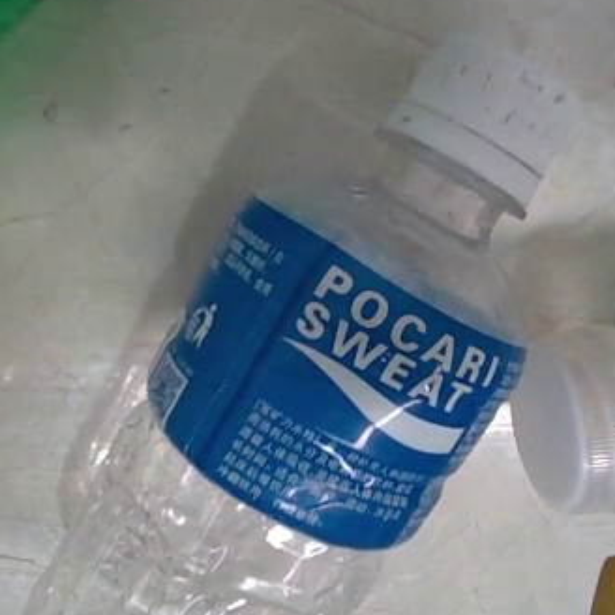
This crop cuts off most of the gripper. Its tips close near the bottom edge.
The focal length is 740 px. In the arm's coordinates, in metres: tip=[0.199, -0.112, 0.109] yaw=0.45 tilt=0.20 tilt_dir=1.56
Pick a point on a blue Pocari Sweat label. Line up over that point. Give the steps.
Blue Pocari Sweat label: at (325, 375)
Spot straight below the gripper: (244, 473)
Gap right in the image ≈ 0.013 m
Gap up in the image ≈ 0.018 m
Image right, in the arm's axes = (cos(yaw), sin(yaw)) = (cos(0.45), sin(0.45)) = (0.900, 0.435)
Image up, in the arm's axes = (-sin(yaw), cos(yaw)) = (-0.435, 0.900)
Move = gap right × image right + gap up × image up = 0.013 × (0.900, 0.435) + 0.018 × (-0.435, 0.900) = (0.004, 0.022) m
Target = tip + move = (0.199, -0.112) + (0.004, 0.022) = (0.203, -0.090) m
Length of the move = √(0.004² + 0.022²) = 0.022 m
Lined up before the move (within 0.02 m)? 0.022 ≥ 0.02, so no
